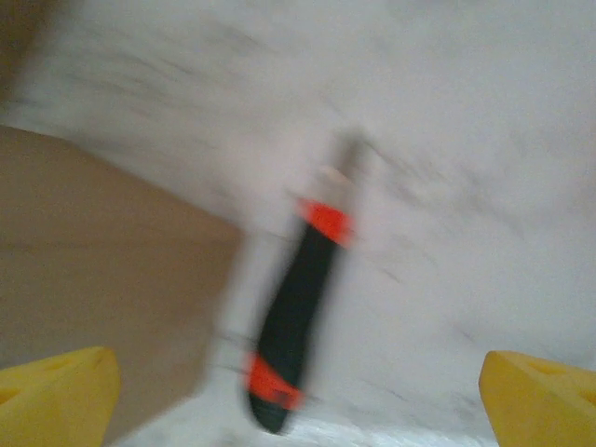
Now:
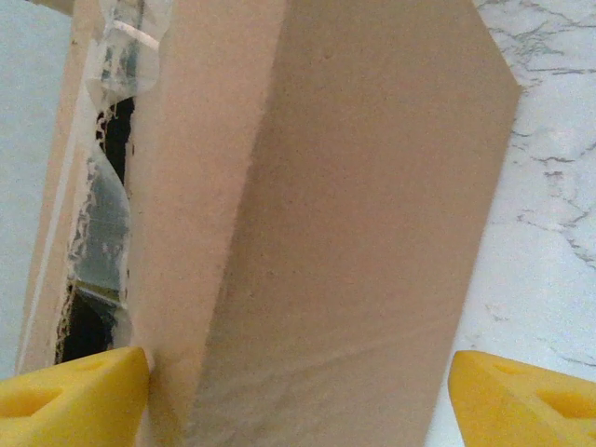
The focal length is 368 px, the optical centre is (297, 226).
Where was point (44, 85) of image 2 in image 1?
out of view
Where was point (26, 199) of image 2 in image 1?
out of view
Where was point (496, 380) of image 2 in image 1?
on the gripper
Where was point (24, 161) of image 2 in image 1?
out of view
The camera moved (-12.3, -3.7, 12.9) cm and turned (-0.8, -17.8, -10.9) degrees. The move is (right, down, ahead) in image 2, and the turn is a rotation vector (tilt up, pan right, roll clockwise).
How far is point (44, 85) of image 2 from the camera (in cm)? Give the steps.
Same point in image 1: out of view, so can't triangulate
Depth ≈ 53.5 cm
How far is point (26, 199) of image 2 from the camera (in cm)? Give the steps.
Same point in image 1: out of view, so can't triangulate
Depth ≈ 52.6 cm
